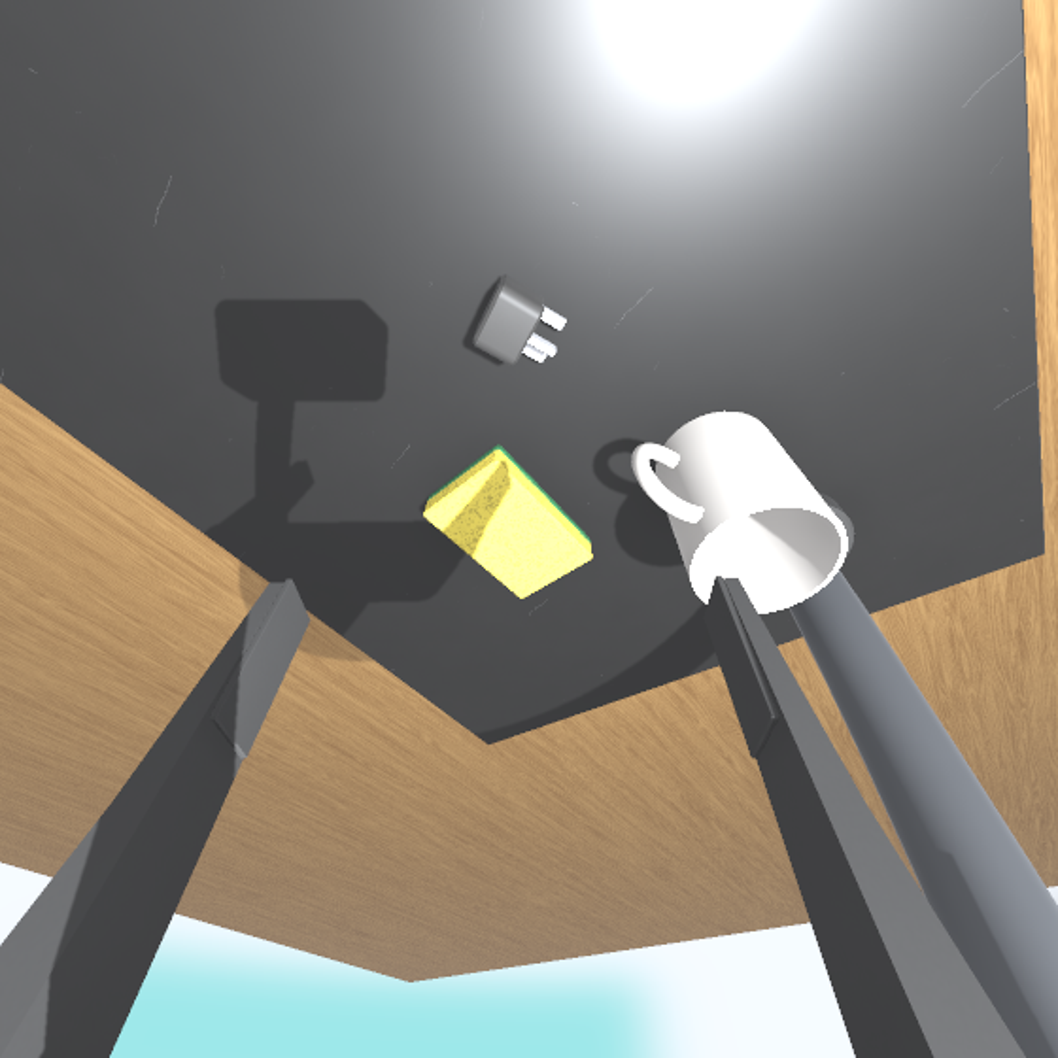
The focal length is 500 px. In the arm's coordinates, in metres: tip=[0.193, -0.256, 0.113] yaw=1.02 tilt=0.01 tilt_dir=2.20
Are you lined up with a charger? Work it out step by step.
Charger: pixel (514, 324)
Going straight down, the gripper lands at: (521, 346)
Error right in the image ≈ -0.004 m
Error up in the image ≈ 0.012 m
Image right, in the arm's axes = (cos(yaw), sin(yaw)) = (cos(1.02), sin(1.02)) = (0.523, 0.852)
Image up, in the arm's axes = (-sin(yaw), cos(yaw)) = (-0.852, 0.523)
Move = error right × image right + error up × image up = -0.004 × (0.523, 0.852) + 0.012 × (-0.852, 0.523) = (-0.012, 0.003) m
Goal = tip + move = (0.193, -0.256) + (-0.012, 0.003) = (0.181, -0.253) m
Length of the move = √((-0.012)² + 0.003²) = 0.012 m
Lined up (within 0.02 m)? 0.012 < 0.02, so yes
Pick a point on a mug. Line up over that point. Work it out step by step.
Mug: pixel (730, 488)
Going straight down, the gripper lands at: (521, 346)
Error right in the image ≈ 0.111 m
Error up in the image ≈ -0.063 m
Image right, in the arm's axes = (cos(yaw), sin(yaw)) = (cos(1.02), sin(1.02)) = (0.523, 0.852)
Image up, in the arm's axes = (-sin(yaw), cos(yaw)) = (-0.852, 0.523)
Move = error right × image right + error up × image up = 0.111 × (0.523, 0.852) + (-0.063) × (-0.852, 0.523) = (0.112, 0.062) m
Goal = tip + move = (0.193, -0.256) + (0.112, 0.062) = (0.305, -0.194) m
Length of the move = √(0.112² + 0.062²) = 0.128 m
Lined up before the move (within 0.02 m)? 0.128 ≥ 0.02, so no
